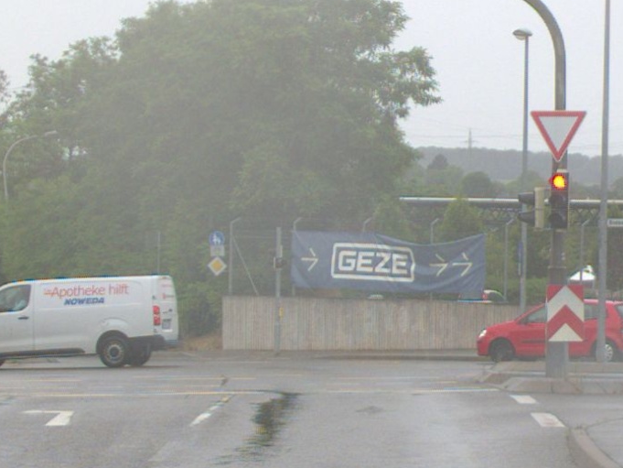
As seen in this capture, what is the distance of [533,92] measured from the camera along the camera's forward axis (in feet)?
137

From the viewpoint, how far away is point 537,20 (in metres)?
41.7

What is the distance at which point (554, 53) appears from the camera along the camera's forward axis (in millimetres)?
41634

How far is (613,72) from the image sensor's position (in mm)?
41706

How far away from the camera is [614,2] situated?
137 feet
